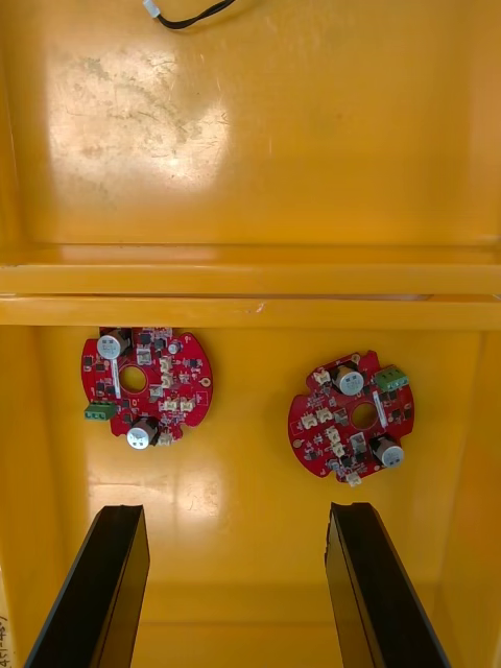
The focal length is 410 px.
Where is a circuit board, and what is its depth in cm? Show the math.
Position in the image: (324, 430)
Edge pixels: (311, 471), (385, 367)
Apparent size = √((385 − 311)² + (471 − 367)²) = 128 px
Real size ≈ 8.7 cm
Distance = focal length × real size / apparent size = 410 × 8.7 / 128 = 27.9 cm
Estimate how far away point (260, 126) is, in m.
0.241
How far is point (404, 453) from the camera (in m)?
0.297
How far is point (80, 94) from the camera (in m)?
0.236
